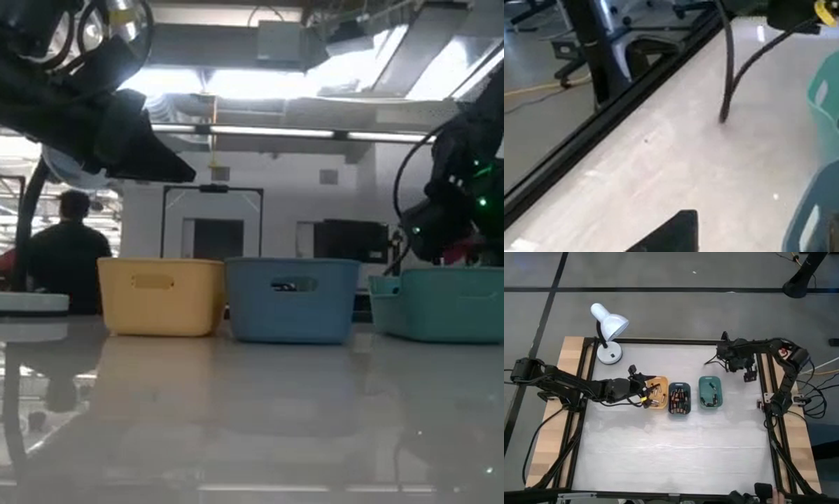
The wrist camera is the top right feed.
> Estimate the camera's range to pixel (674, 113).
Approx. 18.7 in.
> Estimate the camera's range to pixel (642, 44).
Approx. 22.8 in.
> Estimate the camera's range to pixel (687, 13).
Approx. 134.8 in.
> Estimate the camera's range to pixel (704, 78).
Approx. 20.6 in.
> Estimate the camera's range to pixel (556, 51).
Approx. 134.6 in.
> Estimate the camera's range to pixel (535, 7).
Approx. 163.4 in.
